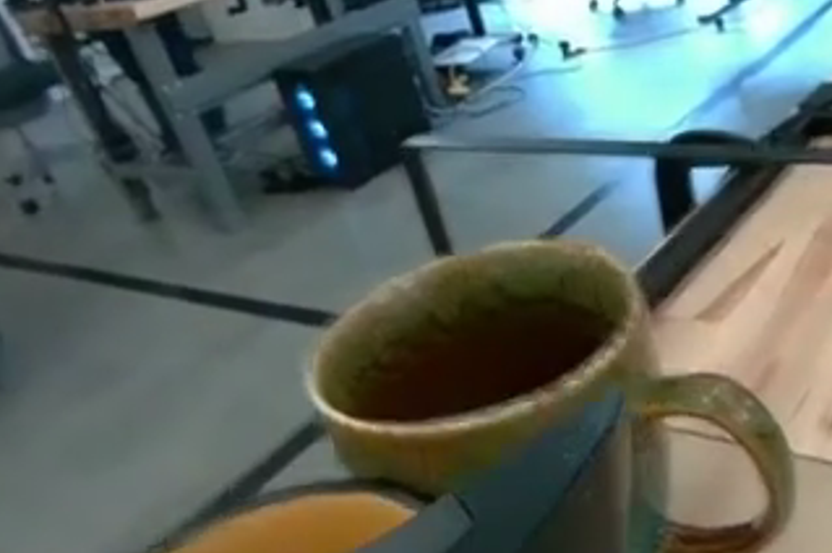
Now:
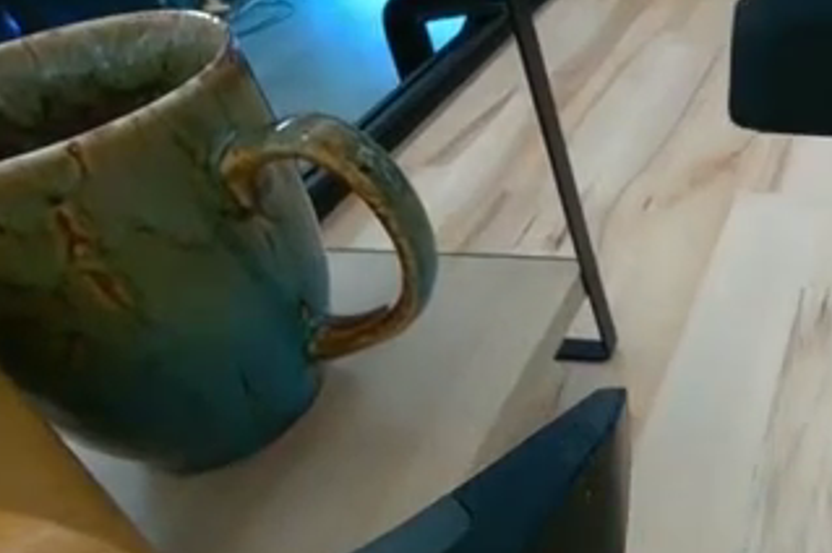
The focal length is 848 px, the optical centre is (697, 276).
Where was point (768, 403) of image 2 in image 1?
out of view
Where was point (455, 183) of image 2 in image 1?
[726, 342]
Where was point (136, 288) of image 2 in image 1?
hidden
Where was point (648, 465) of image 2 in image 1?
out of view
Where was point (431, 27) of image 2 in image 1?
[694, 174]
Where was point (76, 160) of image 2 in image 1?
[541, 416]
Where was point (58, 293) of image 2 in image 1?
hidden
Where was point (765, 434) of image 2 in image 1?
out of view
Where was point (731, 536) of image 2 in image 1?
out of view
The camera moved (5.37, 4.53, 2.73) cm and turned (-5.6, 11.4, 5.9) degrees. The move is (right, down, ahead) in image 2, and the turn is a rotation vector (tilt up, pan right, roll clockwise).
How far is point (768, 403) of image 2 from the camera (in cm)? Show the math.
Match in image 1: out of view, so can't triangulate
Depth by eye ≈ 30.6 cm
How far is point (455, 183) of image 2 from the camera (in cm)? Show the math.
Match in image 1: (726, 342)
Lens distortion: small
With the camera's turn undone = (726, 342) rotated by (5.6, -11.4, -5.9) degrees = (559, 265)
Shift in x = 559 - 455 = 104 px
Pixels from centre = 559 - 697 = -138 px
Depth = (focal length × move right - pixels from centre × move ahead) / shift = (848 × 5.37 - (-138) × 2.73) / 104 = (4553.76 - (-376.74)) / 104 = 4930.5 / 104 = 47.4 cm
